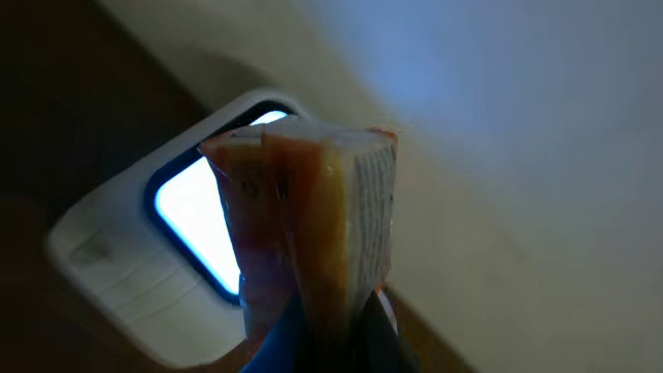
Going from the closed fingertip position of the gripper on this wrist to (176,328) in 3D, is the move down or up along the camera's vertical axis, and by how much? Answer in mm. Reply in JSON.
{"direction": "down", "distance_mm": 26}

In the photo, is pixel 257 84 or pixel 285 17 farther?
pixel 257 84

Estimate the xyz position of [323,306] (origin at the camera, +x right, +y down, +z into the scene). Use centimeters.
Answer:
(-0.1, 2.6, 7.1)

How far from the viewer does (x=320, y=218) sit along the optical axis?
0.066 meters

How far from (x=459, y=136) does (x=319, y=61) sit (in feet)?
0.291

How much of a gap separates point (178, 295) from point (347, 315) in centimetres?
9.0

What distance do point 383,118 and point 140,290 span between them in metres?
0.151

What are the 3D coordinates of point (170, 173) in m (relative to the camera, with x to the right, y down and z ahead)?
(-0.066, -0.005, 0.140)

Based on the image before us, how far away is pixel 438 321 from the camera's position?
32.6cm

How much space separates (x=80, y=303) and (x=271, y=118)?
0.421 feet

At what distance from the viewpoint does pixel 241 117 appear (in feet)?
0.517

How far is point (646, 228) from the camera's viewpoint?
18.1 cm

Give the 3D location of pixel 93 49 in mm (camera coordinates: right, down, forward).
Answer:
(-141, -82, 200)

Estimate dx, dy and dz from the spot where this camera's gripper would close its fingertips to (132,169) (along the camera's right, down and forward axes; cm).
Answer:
(-8.0, -4.1, 4.2)

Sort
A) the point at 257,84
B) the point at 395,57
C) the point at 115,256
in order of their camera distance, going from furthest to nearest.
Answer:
the point at 257,84, the point at 395,57, the point at 115,256

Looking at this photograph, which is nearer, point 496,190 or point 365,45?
point 365,45

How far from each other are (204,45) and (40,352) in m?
0.181

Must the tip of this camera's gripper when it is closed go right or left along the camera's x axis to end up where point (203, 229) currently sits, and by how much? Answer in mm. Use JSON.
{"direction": "left", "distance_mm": 53}

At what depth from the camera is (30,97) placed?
17.2 cm

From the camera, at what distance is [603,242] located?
197 mm

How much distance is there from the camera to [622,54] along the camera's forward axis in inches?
5.31

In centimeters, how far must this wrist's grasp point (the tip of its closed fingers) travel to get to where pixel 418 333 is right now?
26.3

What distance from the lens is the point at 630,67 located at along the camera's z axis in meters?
0.137

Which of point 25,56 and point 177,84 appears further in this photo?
point 177,84

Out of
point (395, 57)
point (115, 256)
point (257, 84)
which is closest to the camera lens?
point (115, 256)

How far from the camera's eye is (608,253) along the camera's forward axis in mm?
200

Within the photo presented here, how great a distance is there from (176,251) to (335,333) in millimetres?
90
